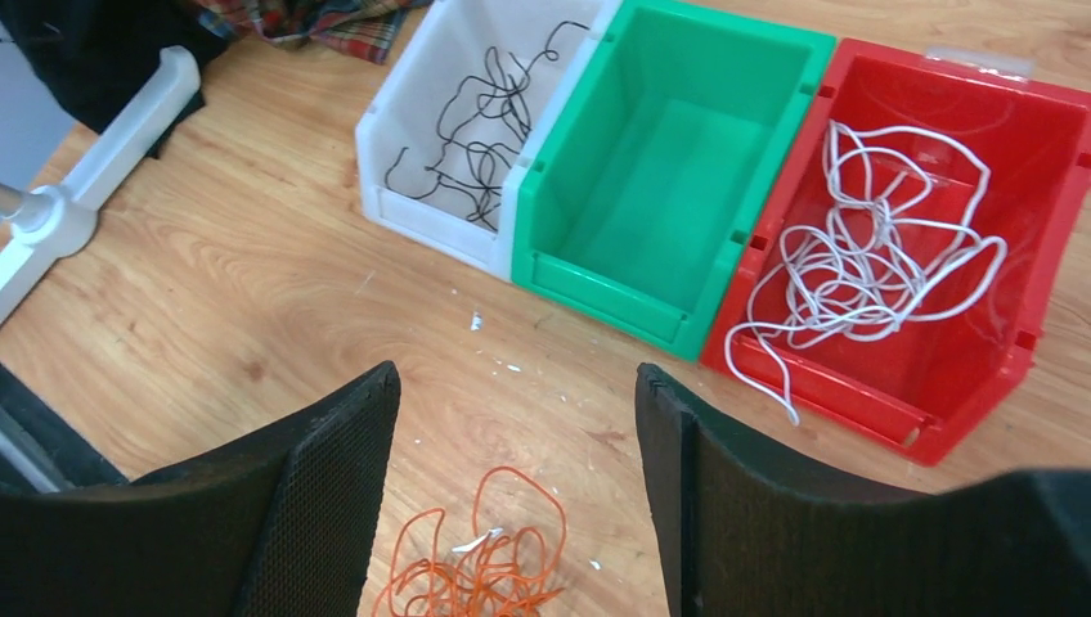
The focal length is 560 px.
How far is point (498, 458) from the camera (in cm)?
34.4
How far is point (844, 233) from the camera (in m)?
0.318
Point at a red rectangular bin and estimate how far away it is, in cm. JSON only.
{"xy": [911, 386], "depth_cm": 29.4}
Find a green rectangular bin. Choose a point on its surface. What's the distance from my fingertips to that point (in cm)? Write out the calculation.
Where the fingertips would meet: pixel (518, 378), depth ≈ 14.9 cm
Green rectangular bin: pixel (646, 187), depth ≈ 36.9 cm
Forward = object depth − fingertip depth = 36.9 − 14.9 = 22.0 cm
Right of the fingertips ≈ 7.7 cm
Down from the fingertips ≈ -9.8 cm
Total distance = √(forward² + right² + down²) = √(22.0² + 7.7² + (-9.8)²) = 25.3 cm
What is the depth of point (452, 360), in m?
0.370
